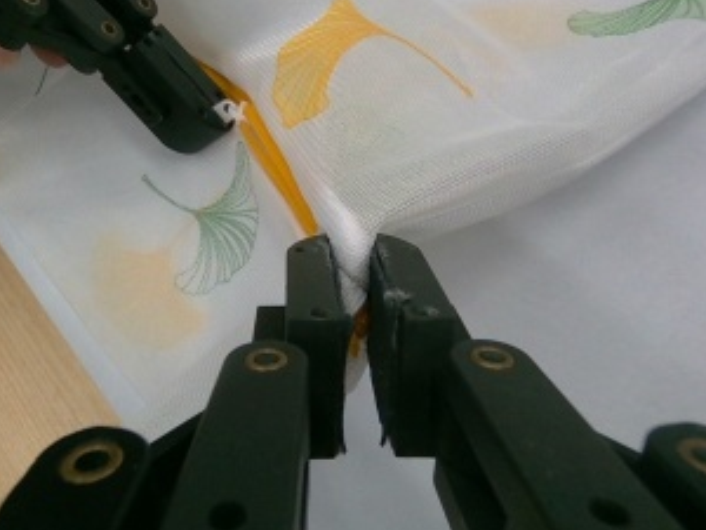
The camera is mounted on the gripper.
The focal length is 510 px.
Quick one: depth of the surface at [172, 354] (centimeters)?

It's roughly 16.8 centimeters from the lens.

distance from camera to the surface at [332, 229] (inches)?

Its depth is about 4.7 inches.

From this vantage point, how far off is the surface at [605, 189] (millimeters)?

About 164 millimeters.

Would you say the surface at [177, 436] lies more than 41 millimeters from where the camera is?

yes

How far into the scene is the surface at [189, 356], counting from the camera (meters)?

The depth is 0.167 meters.

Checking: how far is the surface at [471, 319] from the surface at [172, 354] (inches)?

Best guess: 3.9 inches.

